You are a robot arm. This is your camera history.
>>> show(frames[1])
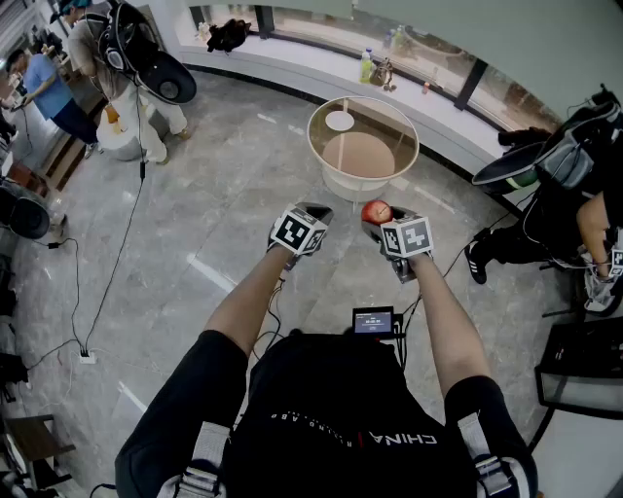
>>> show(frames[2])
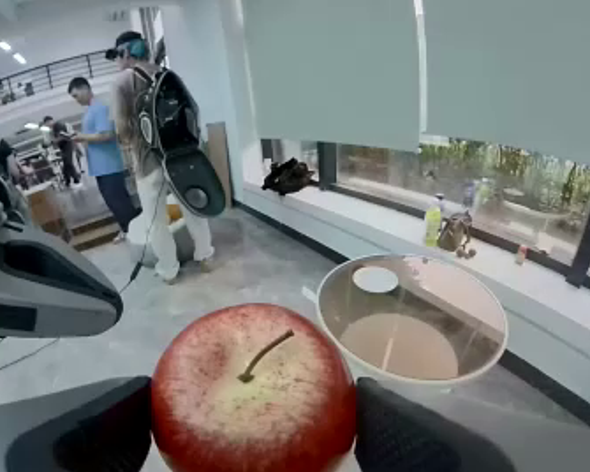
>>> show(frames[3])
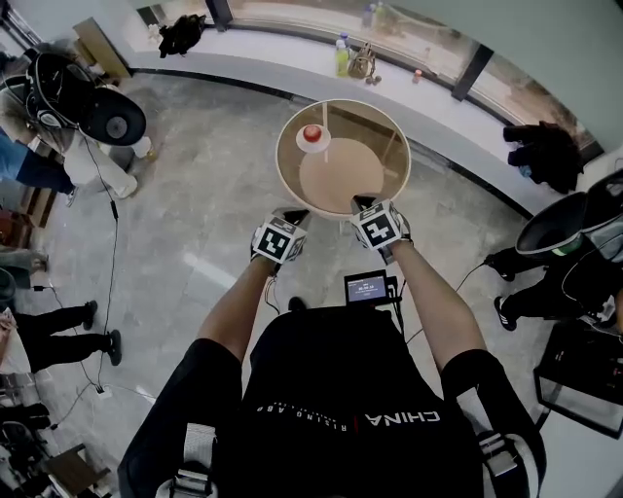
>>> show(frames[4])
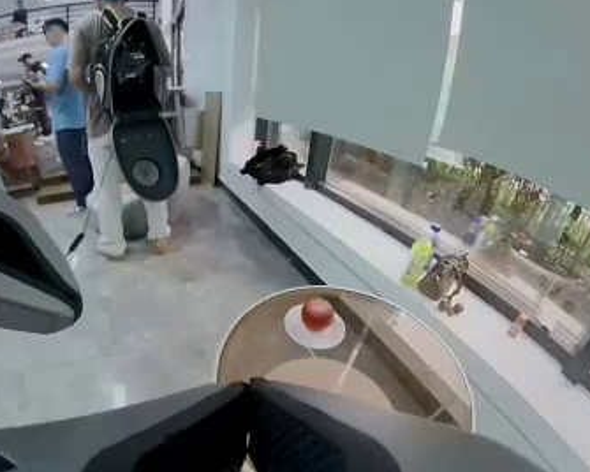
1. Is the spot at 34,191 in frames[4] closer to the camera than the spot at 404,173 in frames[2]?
No
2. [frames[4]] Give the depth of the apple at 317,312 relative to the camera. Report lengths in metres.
0.66 meters
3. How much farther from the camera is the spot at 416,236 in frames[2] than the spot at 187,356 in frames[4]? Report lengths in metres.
0.39 meters
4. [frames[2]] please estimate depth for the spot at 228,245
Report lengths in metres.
2.46 meters
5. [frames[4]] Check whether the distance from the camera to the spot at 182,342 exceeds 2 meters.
No
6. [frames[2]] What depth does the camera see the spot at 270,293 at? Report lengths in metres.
1.80 meters
